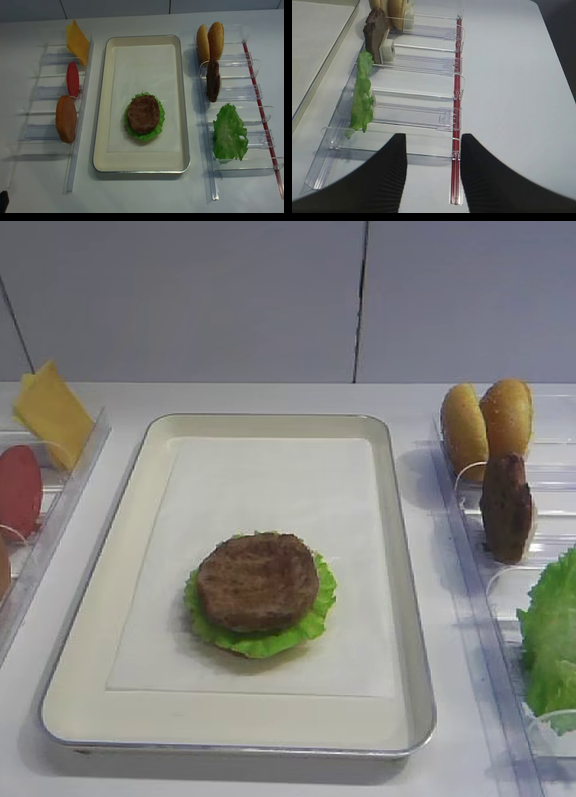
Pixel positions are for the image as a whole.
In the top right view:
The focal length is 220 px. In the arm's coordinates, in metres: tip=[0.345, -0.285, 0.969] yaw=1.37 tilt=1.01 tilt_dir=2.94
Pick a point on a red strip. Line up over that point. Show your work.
Red strip: pixel (457, 115)
Where the gripper would land: (432, 205)
Error right in the image ≈ 0.038 m
Error up in the image ≈ 0.130 m
Image right, in the arm's axes = (cos(yaw), sin(yaw)) = (cos(1.37), sin(1.37)) = (0.199, 0.980)
Image up, in the arm's axes = (-sin(yaw), cos(yaw)) = (-0.980, 0.199)
Move = error right × image right + error up × image up = 0.038 × (0.199, 0.980) + 0.130 × (-0.980, 0.199) = (-0.120, 0.063) m
New position = tip + move = (0.345, -0.285) + (-0.120, 0.063) = (0.225, -0.222) m
Length of the move = √((-0.120)² + 0.063²) = 0.136 m
Lined up already (within 0.02 m)? 0.136 ≥ 0.02, so no
